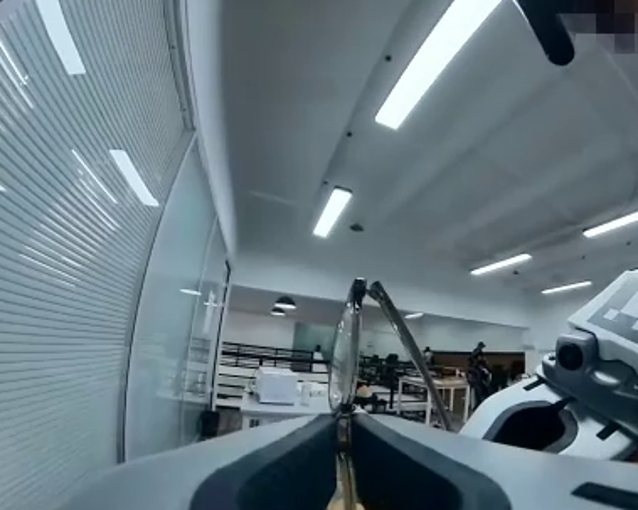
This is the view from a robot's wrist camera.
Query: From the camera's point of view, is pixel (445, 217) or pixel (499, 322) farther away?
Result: pixel (499, 322)
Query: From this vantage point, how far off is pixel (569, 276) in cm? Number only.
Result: 446
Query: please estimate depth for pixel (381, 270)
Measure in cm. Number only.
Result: 494
